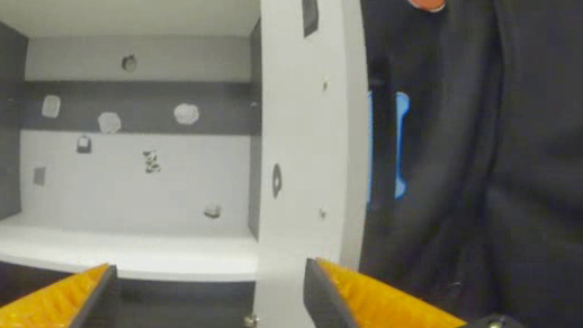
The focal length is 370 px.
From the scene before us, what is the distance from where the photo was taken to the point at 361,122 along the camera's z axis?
21.1 centimetres

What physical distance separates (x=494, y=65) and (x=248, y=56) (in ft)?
2.58

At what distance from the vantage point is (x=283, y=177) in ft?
1.17

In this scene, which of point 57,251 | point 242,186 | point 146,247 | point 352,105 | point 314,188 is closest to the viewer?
point 352,105

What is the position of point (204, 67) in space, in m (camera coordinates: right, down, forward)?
(-0.177, -0.228, 0.706)

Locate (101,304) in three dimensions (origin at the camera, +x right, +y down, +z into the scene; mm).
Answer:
(-66, 62, 112)

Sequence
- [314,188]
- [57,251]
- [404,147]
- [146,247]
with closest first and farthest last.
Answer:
1. [314,188]
2. [57,251]
3. [146,247]
4. [404,147]

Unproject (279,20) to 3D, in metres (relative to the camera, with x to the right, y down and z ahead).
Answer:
(-0.008, -0.176, 0.368)

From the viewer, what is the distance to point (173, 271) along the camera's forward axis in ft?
1.48

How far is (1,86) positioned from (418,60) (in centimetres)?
100.2

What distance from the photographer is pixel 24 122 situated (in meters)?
0.61

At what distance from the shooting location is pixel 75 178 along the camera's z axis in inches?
25.90

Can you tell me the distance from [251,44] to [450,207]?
75.7 cm

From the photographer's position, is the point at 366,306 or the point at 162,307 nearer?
the point at 366,306

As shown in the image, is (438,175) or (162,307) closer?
(162,307)

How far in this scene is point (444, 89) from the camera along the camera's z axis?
0.94m

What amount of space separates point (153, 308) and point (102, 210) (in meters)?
0.26

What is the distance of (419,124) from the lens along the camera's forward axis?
3.065 feet

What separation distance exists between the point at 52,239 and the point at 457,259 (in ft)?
3.59

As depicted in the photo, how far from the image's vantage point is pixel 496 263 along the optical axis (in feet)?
3.12

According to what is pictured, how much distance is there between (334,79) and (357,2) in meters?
0.06

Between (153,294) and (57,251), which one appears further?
(153,294)

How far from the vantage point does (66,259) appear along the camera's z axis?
43.3cm
